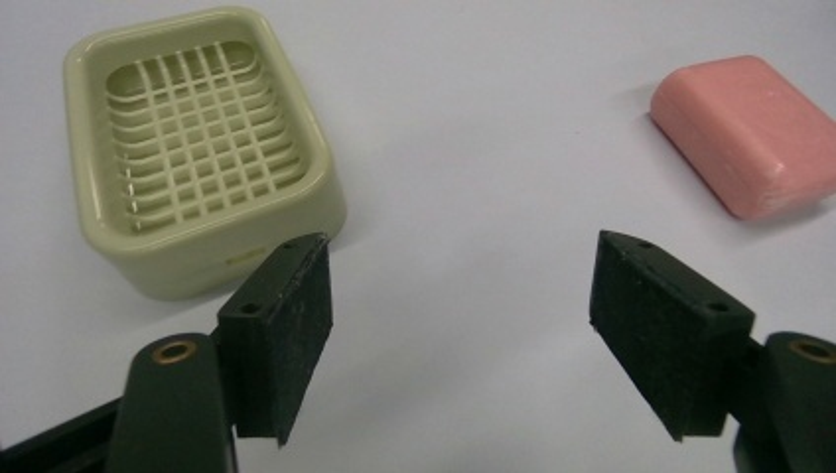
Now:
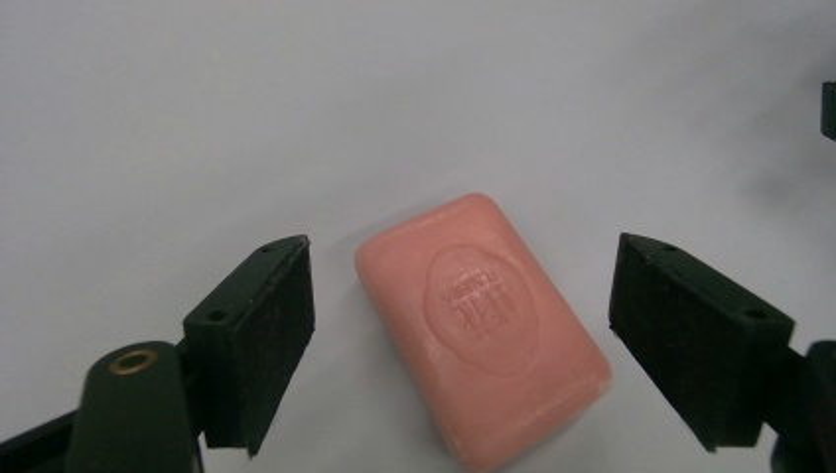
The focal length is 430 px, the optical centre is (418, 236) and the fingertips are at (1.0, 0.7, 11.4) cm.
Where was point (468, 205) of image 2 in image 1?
[744, 60]
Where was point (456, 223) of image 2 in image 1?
[739, 68]
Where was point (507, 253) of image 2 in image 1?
[779, 88]
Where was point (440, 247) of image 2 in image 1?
[731, 78]
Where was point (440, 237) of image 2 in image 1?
[730, 73]
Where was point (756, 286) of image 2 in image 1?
out of view
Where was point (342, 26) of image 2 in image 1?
out of view
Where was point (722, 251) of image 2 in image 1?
out of view
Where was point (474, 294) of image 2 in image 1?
[763, 104]
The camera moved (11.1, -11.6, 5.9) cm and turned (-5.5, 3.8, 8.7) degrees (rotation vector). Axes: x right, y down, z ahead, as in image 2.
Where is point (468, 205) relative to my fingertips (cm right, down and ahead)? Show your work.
In image 1: (744, 60)
Lens distortion: small
Corrected for the turn = (744, 60) rotated by (5.5, -3.8, -8.7) degrees = (683, -27)
Disparity in y = -27 - 205 = -232 px
Pixels from centre = -27 - 236 = -263 px
Depth = (focal length × move down - pixels from centre × move ahead) / disparity = (430 × (-11.6) - (-263) × 5.9) / (-232) = (-4988 - (-1551.7)) / (-232) = -3436.3 / (-232) = 14.8 cm
Right of the camera = (x - centre x) × depth / focal length = (468 - 418) × 14.8 / 430 = 1.7 cm
Down from the camera = (y - centre y) × depth / focal length = (205 - 236) × 14.8 / 430 = -1.1 cm
Offset = (right, down, depth) - fingertips = (1.7, -1.1, 14.8) - (1.0, 0.7, 11.4) = (0.7, -1.8, 3.4) cm
Would closing now pinch that exact spot? no
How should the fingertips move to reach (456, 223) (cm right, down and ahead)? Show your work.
In image 1: (739, 68)
Lens distortion: small
Corrected for the turn = (739, 68) rotated by (5.5, -3.8, -8.7) degrees = (679, -18)
Disparity in y = -18 - 223 = -241 px
Pixels from centre = -18 - 236 = -254 px
Depth = (focal length × move down - pixels from centre × move ahead) / disparity = (430 × (-11.6) - (-254) × 5.9) / (-241) = (-4988 - (-1498.6)) / (-241) = -3489.4 / (-241) = 14.5 cm
Right of the camera = (x - centre x) × depth / focal length = (456 - 418) × 14.5 / 430 = 1.3 cm
Down from the camera = (y - centre y) × depth / focal length = (223 - 236) × 14.5 / 430 = -0.4 cm
Offset = (right, down, depth) - fingertips = (1.3, -0.4, 14.5) - (1.0, 0.7, 11.4) = (0.3, -1.1, 3.1) cm
Would closing now pinch that exact spot? no
